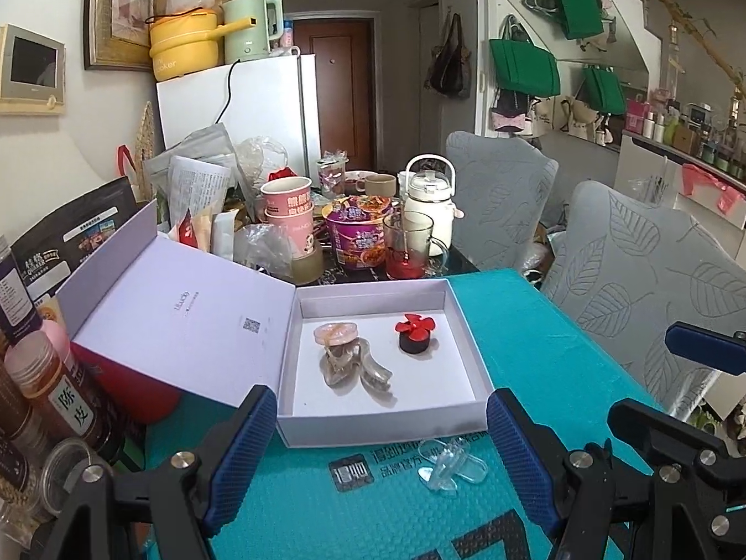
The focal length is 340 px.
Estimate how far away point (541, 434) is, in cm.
8.3
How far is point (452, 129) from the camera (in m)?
2.158
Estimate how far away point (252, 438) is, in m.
0.090
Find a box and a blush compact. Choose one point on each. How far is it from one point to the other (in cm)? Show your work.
Box: at (478, 368), depth: about 36.8 cm
Blush compact: at (336, 334), depth: about 39.7 cm
Gap across the image: about 16.7 cm
Depth gap = 39.7 - 36.8 = 2.9 cm
Straight-line distance = sqrt(gap across the image^2 + depth gap^2) = sqrt(16.7^2 + 2.9^2) = 16.9 cm
